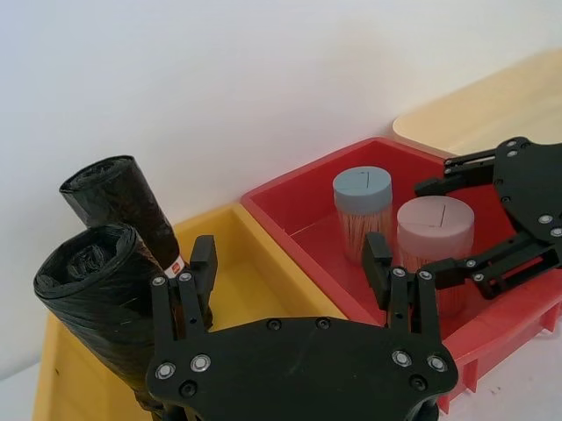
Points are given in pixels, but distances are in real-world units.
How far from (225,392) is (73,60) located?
0.868 feet

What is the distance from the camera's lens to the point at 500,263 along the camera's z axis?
0.540 ft

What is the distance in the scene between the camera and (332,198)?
1.357ft

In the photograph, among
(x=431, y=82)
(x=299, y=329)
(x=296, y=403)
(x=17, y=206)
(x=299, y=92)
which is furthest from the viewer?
(x=431, y=82)

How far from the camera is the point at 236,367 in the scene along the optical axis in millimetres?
96

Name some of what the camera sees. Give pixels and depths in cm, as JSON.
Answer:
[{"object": "red bin", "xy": [298, 202], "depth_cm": 38.4}, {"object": "garbage bag", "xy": [91, 288], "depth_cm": 11.9}]

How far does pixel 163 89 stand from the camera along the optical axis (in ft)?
0.931

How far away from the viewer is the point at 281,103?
1.127ft

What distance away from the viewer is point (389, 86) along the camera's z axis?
1.341 ft

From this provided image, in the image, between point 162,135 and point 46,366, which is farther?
point 162,135

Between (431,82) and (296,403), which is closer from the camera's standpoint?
(296,403)

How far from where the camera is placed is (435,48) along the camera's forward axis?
0.426 meters

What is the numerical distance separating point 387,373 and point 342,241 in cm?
28.9

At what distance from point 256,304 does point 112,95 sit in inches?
8.54

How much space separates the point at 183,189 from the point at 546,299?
11.35 inches

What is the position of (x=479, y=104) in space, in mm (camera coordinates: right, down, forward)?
(287, -155, 495)

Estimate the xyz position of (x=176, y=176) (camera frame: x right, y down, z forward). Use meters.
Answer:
(-0.098, -0.033, 0.324)

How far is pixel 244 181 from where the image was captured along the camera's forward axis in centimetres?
35.7
